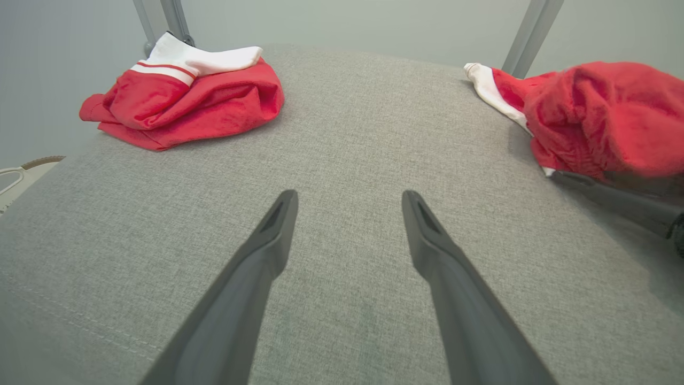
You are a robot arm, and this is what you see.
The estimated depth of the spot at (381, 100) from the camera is 28.4 cm.
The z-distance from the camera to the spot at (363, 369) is 13.1 cm.
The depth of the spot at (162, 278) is 15.4 cm.
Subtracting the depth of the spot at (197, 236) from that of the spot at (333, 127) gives 7.6 cm.
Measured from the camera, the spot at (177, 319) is 14.4 cm away.
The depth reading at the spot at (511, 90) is 28.7 cm.
